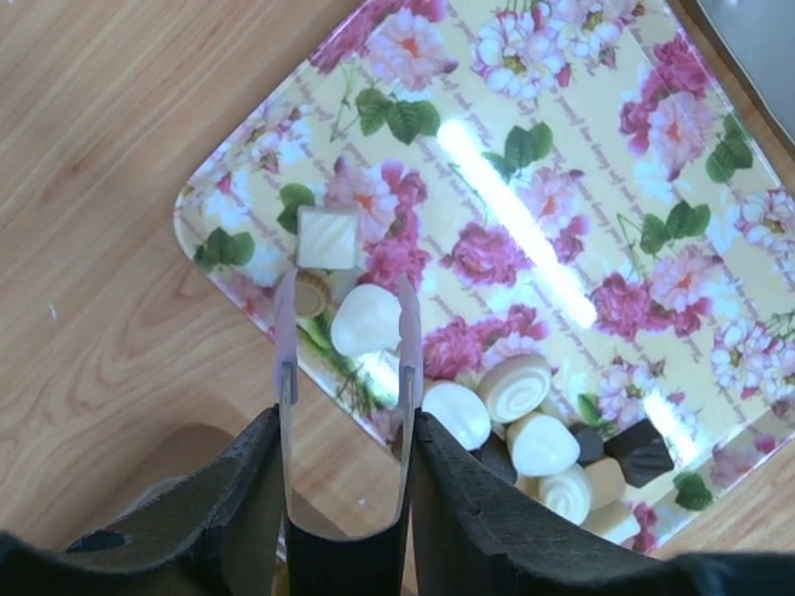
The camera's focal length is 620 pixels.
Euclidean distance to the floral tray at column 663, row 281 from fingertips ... 8.5 inches
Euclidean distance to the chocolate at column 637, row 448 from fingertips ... 8.5 inches
